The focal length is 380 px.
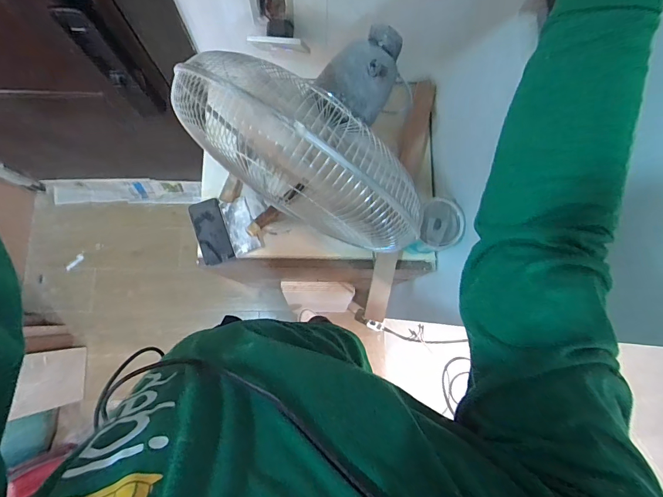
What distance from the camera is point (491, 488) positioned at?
229 millimetres

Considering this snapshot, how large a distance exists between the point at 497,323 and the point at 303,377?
0.178 metres

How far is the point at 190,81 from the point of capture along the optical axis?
1.688 feet

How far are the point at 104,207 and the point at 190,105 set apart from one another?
1.696m

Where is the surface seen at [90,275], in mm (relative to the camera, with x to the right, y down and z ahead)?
(-1215, 137, 1906)

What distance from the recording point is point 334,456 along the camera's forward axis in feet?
0.821

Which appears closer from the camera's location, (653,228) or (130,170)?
(653,228)

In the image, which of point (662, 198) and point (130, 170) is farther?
point (130, 170)

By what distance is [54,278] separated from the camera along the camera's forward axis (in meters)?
1.891

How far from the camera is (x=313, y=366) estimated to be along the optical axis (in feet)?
1.232

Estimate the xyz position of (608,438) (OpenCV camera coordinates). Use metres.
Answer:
(0.173, 0.118, 0.236)

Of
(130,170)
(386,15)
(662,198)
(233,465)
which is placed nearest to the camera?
(233,465)

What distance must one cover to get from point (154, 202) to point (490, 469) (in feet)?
6.600

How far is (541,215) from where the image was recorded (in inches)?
11.91

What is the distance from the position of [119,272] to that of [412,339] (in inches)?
59.81

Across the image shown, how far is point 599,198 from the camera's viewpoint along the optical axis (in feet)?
0.954

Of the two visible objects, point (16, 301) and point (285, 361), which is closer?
point (16, 301)

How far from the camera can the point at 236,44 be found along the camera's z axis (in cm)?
87.3

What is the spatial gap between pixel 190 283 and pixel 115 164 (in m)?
0.653

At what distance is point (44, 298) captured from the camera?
6.156ft

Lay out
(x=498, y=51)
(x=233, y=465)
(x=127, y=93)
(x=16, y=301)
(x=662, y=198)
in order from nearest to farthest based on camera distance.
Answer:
(x=233, y=465) → (x=16, y=301) → (x=662, y=198) → (x=498, y=51) → (x=127, y=93)

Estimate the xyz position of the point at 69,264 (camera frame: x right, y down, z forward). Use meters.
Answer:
(-1.312, 0.081, 1.898)

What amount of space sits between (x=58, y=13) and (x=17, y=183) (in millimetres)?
1400
